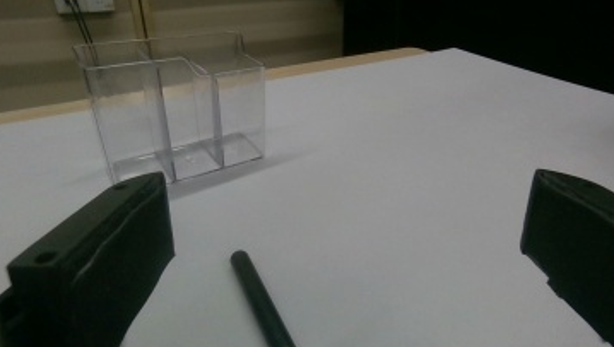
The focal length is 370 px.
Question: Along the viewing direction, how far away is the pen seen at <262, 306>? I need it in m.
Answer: 0.198

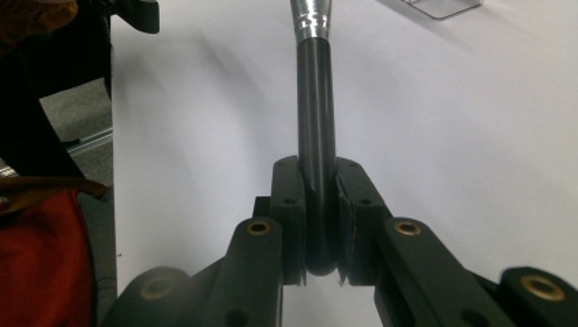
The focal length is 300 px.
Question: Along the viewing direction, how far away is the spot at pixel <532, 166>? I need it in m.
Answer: 0.177

